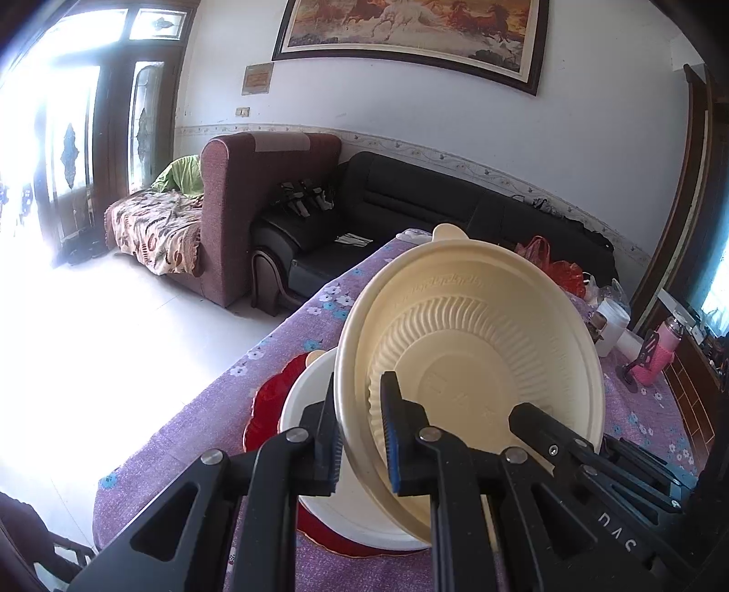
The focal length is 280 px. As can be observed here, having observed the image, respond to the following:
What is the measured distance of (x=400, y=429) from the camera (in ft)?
0.267

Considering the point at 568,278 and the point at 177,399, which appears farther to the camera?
the point at 568,278

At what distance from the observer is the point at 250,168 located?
1054mm

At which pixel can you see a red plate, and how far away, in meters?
(269,401), 0.212 meters

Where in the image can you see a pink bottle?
(660, 351)

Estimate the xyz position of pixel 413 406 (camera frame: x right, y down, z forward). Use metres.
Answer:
(0.017, 0.036, 0.095)

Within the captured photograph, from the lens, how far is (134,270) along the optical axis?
1.504 meters

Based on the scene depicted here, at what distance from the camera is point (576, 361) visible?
0.123 meters

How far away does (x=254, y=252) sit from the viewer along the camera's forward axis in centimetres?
132.8

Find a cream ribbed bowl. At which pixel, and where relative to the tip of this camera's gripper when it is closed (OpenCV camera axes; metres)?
(469, 355), offset (0.061, -0.006, 0.022)

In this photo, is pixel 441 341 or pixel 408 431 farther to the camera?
pixel 441 341

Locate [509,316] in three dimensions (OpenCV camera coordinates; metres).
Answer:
(0.086, 0.006, 0.150)

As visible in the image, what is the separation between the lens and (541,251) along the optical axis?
1046 mm

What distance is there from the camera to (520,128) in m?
1.233

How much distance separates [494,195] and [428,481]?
65.00 inches

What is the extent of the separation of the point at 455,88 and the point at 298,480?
1.906 m

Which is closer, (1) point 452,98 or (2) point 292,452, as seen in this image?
(2) point 292,452

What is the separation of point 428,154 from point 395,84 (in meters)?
0.539

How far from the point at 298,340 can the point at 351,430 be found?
251 mm

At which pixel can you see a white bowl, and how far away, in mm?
(303, 387), 163 mm

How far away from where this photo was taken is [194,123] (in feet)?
6.493
